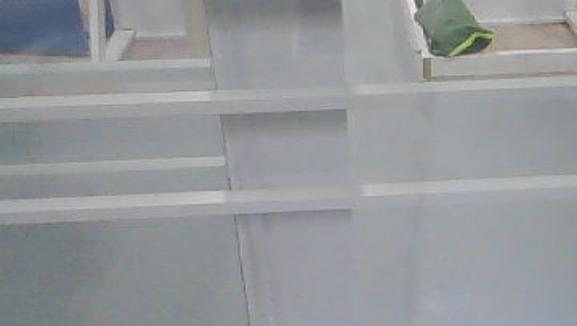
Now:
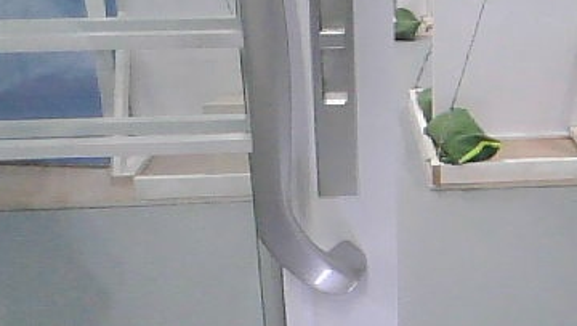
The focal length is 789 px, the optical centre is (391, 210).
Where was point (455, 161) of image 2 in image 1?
[447, 54]
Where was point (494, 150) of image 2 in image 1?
[486, 41]
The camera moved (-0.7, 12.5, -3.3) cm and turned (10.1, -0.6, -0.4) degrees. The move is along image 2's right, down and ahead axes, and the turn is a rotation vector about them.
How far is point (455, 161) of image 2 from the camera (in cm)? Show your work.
In image 1: (447, 54)
Lens distortion: small
With the camera's turn undone = (447, 54) rotated by (-10.1, 0.6, 0.4) degrees = (455, 195)
Parallax in y = 195 - 161 = 34 px
Pixels from centre = 195 - 210 = -15 px
Depth = (focal length × move down - pixels from centre × move ahead) / parallax = (789 × 12.5 - (-15) × (-3.3)) / 34 = (9862.5 - 49.5) / 34 = 9813 / 34 = 288.6 cm
